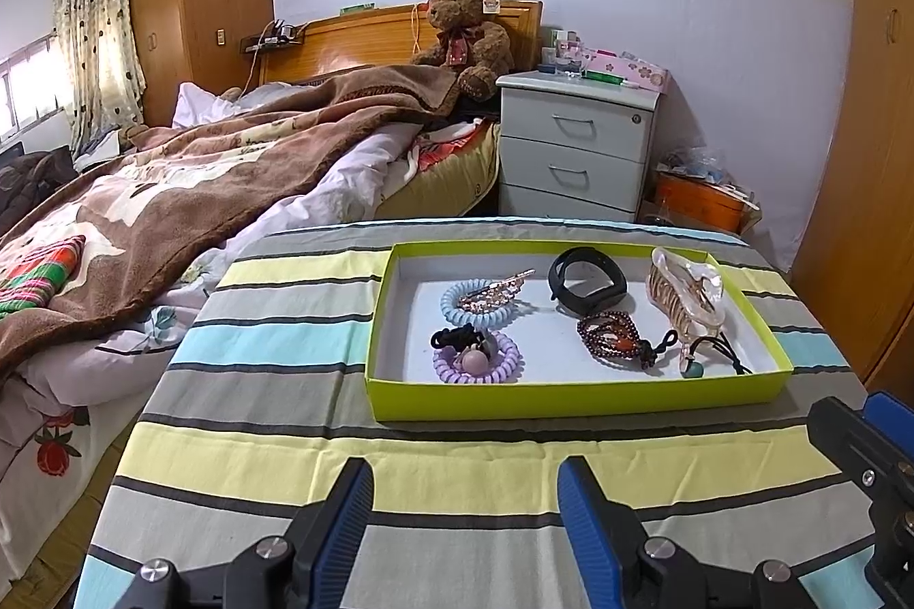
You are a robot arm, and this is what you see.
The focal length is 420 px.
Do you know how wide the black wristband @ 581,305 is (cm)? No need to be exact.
6
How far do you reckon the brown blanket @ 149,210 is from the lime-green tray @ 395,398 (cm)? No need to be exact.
73
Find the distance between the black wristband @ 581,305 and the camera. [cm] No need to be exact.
29
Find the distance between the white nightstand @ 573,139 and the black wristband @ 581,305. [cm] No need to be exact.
83
